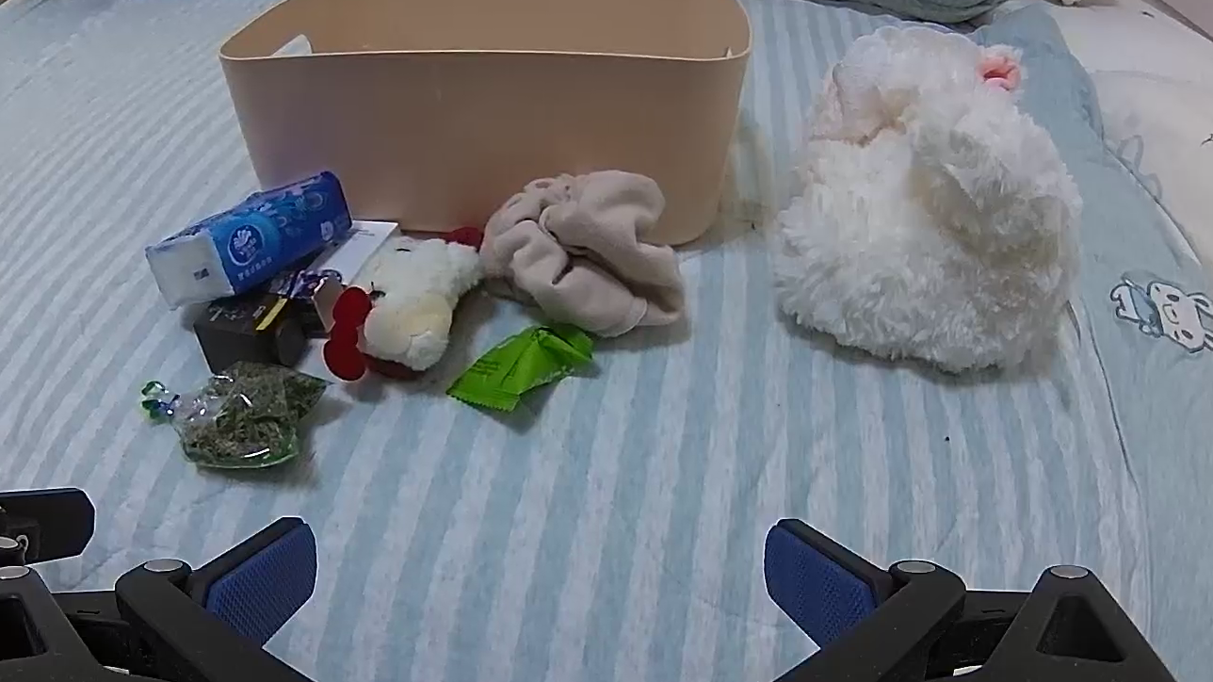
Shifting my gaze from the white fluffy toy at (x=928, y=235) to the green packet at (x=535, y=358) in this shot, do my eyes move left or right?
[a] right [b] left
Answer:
b
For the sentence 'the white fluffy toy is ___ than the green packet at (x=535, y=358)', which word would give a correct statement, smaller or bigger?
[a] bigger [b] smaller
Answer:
a
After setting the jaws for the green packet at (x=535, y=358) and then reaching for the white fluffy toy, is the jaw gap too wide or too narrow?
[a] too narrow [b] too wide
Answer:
a
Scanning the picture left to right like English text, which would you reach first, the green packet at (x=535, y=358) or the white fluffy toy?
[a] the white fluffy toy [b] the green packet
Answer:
b
